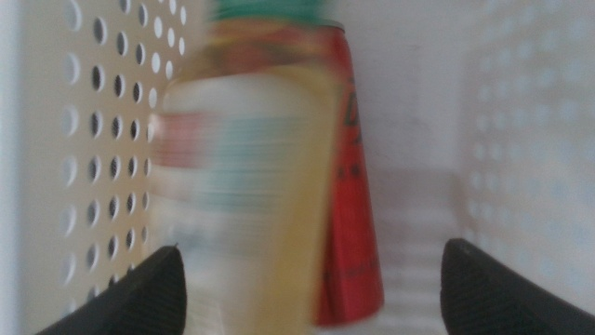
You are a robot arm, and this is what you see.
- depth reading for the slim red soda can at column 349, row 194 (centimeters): 20.3
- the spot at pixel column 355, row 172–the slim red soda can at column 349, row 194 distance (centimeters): 1.2
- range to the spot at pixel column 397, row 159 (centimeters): 24.8
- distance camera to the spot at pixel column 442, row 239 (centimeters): 25.4
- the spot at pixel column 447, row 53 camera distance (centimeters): 24.8
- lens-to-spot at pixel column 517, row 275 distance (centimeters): 9.4
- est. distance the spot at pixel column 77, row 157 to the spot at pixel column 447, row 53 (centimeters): 20.3
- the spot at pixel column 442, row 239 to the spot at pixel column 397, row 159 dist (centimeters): 5.6
